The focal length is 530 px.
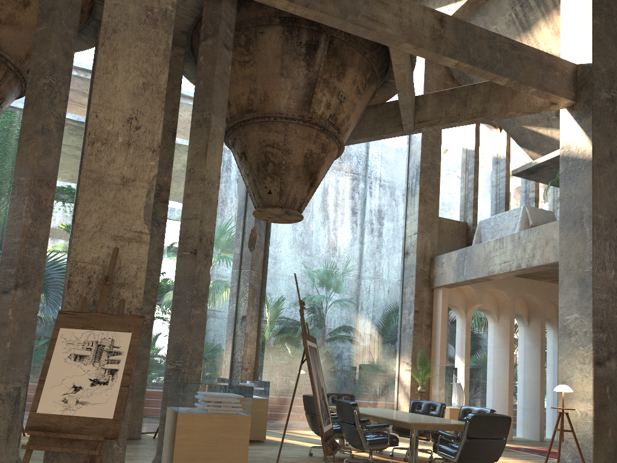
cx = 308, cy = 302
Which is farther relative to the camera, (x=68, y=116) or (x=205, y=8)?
(x=68, y=116)

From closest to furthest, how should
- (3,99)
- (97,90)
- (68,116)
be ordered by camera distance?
(97,90) < (3,99) < (68,116)

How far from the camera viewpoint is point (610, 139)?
8.12 m

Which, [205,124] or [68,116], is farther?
[68,116]

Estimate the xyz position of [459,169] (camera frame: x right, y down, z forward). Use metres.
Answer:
(16.77, -14.82, 58.83)

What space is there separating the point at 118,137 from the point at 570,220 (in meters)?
6.70

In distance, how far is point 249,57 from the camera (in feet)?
24.9

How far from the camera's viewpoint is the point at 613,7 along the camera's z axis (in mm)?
8443

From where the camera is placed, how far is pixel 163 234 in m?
8.28

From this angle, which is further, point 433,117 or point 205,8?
point 433,117

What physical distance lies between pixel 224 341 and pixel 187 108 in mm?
20367

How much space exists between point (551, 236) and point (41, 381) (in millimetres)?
8105

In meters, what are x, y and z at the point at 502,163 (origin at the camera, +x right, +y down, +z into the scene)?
(4.88, -3.53, 13.34)

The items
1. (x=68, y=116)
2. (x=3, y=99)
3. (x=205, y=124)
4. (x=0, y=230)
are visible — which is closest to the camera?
(x=205, y=124)

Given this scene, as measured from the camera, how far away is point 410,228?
40.8ft

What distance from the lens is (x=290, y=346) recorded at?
4728cm

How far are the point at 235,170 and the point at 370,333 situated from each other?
20916mm

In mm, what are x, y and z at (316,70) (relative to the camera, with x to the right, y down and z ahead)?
(109, -3354, 7630)

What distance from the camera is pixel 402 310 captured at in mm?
12354

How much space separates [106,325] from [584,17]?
869cm

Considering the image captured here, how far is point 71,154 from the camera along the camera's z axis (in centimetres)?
4288

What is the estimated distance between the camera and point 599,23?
326 inches

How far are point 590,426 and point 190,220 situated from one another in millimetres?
6137
